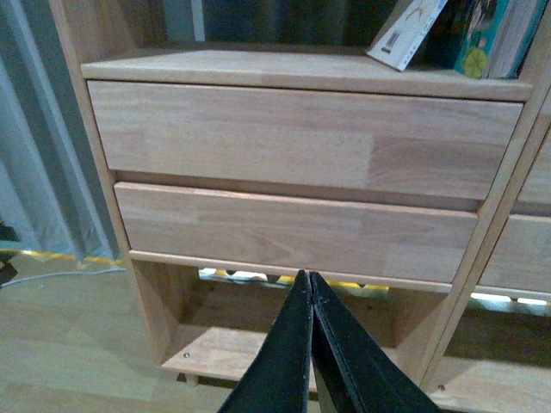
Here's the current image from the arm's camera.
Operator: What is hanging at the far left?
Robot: It is a blue-grey curtain.
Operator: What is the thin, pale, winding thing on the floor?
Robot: A cable.
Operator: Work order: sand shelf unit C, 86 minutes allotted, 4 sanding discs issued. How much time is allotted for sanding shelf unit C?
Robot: 86 minutes
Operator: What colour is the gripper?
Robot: The gripper is black.
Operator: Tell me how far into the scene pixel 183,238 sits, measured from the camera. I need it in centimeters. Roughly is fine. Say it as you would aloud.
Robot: fifty-seven centimetres
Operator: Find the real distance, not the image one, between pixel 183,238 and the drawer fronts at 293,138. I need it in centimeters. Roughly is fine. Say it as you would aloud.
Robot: twenty-six centimetres
